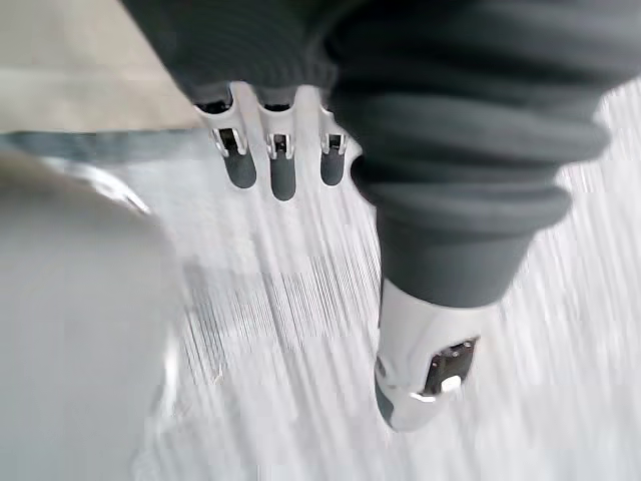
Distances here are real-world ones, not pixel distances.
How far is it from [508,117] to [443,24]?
0.034 metres

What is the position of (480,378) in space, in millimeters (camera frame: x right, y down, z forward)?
(398, 334, 784)

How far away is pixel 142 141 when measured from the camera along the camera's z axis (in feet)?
1.577

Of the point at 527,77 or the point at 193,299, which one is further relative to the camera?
the point at 193,299

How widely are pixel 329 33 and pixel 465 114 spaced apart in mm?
47

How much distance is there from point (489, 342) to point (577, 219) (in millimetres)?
625

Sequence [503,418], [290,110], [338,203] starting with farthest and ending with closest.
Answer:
1. [503,418]
2. [338,203]
3. [290,110]

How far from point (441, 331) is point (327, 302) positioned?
475 millimetres

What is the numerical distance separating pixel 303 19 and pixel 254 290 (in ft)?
1.684

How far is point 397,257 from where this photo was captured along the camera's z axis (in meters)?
0.130

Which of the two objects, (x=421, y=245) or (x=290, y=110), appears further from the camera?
(x=290, y=110)

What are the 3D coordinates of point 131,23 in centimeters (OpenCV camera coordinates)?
(-17.6, -20.4, 27.4)

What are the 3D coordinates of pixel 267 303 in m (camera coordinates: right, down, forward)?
(-0.108, 0.098, 0.553)

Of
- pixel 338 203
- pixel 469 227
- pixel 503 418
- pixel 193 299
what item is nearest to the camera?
pixel 469 227

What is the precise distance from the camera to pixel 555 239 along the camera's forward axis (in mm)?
989

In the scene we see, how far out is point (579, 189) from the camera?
1089 mm

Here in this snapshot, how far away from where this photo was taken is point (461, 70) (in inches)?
3.41

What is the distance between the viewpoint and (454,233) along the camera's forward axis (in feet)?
0.371

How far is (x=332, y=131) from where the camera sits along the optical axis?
0.525ft

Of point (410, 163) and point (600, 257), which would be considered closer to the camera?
point (410, 163)

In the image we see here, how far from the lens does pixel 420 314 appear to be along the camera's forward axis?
0.453 feet

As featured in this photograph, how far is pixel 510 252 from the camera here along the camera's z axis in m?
0.122

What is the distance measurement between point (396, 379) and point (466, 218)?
98 millimetres
